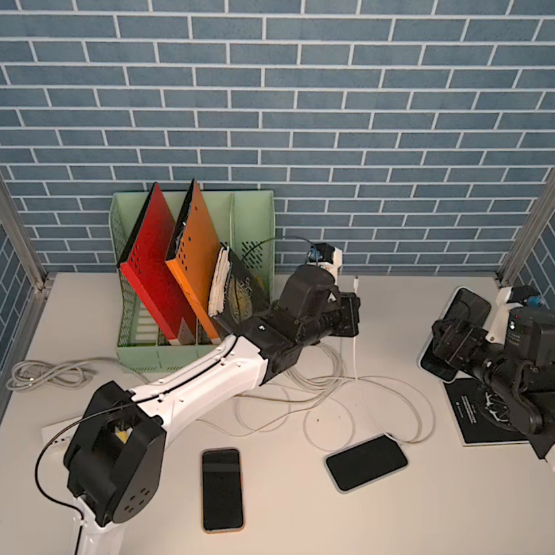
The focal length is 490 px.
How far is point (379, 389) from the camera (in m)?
1.023
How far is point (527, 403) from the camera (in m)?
0.560
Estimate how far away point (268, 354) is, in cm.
62.8
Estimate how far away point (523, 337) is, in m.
0.585
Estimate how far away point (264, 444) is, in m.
0.950
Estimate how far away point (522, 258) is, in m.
1.213
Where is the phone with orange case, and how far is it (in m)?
(221, 468), 0.903 m
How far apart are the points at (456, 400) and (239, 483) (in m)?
0.465
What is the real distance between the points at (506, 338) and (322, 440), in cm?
44.9
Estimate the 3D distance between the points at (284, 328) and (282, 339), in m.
0.017
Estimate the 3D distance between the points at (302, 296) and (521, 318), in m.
0.263
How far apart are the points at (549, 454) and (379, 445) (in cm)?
41.8
